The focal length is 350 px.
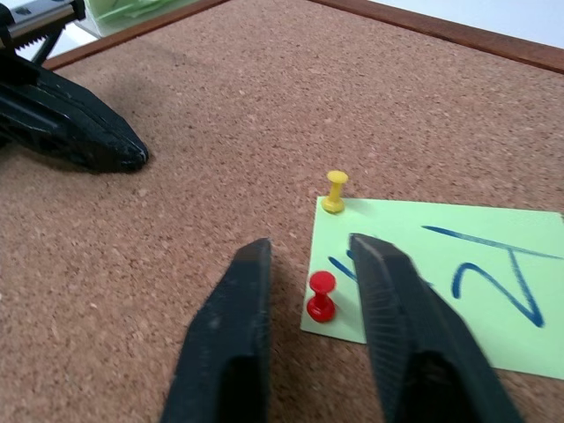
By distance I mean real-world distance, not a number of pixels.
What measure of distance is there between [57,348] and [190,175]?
7.4cm

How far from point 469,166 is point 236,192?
0.283 ft

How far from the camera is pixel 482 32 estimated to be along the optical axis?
0.187 m

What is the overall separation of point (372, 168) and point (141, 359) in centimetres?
10.0

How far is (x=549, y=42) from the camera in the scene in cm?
19.7

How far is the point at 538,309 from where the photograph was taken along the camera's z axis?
0.090 meters

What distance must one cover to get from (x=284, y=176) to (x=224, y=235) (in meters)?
0.034

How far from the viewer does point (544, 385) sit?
3.12 inches

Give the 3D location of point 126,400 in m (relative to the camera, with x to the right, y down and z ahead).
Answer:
(-0.039, 0.048, 0.088)

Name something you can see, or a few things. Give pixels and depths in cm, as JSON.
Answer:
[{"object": "red pushpin", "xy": [320, 296], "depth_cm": 9.1}, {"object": "yellow pushpin", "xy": [335, 192], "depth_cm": 11.6}, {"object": "green note", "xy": [458, 278], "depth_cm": 9.8}]

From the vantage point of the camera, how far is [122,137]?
0.143 meters

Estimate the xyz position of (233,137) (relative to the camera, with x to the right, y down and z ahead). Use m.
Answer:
(-0.019, -0.032, 0.154)

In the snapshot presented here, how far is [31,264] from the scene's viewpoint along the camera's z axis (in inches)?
4.74

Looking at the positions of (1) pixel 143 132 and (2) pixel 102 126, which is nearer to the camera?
(2) pixel 102 126

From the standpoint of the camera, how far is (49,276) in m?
0.116

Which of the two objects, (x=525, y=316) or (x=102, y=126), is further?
(x=102, y=126)

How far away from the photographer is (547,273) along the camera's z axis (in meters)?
0.096

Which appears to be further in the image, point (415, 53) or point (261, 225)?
point (415, 53)
